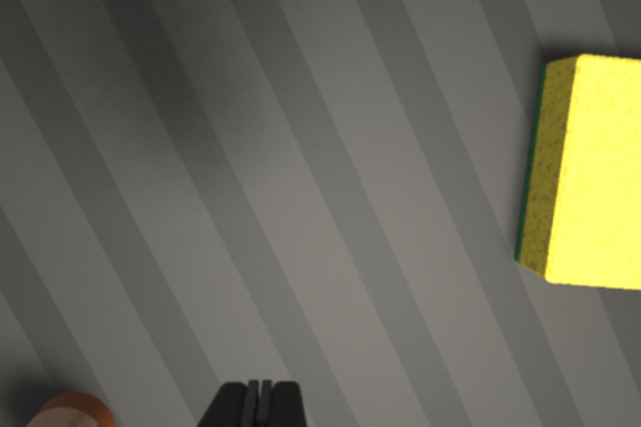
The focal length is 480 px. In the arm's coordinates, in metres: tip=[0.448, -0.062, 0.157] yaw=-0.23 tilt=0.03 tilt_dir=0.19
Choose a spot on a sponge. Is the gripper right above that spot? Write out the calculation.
Sponge: pixel (615, 172)
Going straight down, the gripper lands at: (275, 238)
Gap right in the picture ≈ 0.162 m
Gap up in the picture ≈ 0.037 m
Picture right, in the arm's axes = (cos(yaw), sin(yaw)) = (cos(-0.23), sin(-0.23)) = (0.974, -0.228)
Picture up, in the arm's axes = (-sin(yaw), cos(yaw)) = (0.228, 0.974)
Move = gap right × picture right + gap up × picture up = 0.162 × (0.974, -0.228) + 0.037 × (0.228, 0.974) = (0.166, -0.001) m
Target = tip + move = (0.448, -0.062) + (0.166, -0.001) = (0.614, -0.063) m
Distance to move = √(0.166² + (-0.001)²) = 0.166 m
Lined up (within 0.02 m)? 0.166 ≥ 0.02, so no
